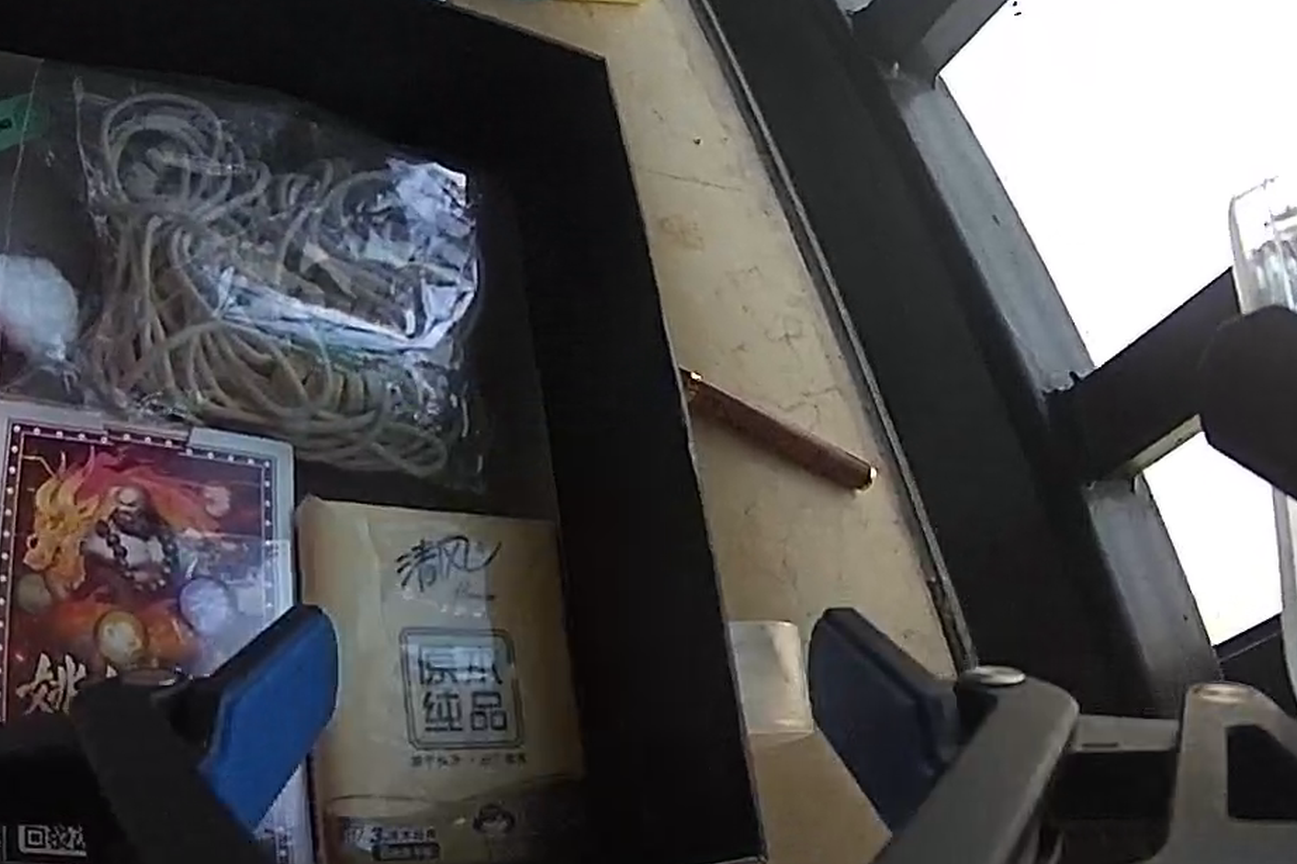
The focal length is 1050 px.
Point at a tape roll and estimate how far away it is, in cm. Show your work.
Pixel: (767, 674)
Endpoints: (762, 620), (782, 740)
Size in the image = √((782 − 762)² + (740 − 620)²) = 122 px
Physical size ≈ 3.3 cm
Distance = focal length × physical size ÷ size in the image = 1050 × 3.3 ÷ 122 = 28.4 cm
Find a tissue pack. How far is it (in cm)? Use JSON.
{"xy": [457, 653], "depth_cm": 19.0}
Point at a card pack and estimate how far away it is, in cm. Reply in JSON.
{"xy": [127, 569], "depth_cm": 16.8}
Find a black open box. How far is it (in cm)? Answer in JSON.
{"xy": [632, 259], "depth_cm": 21.0}
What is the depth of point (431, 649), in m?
0.187
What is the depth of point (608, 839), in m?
0.184
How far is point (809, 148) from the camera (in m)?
0.336
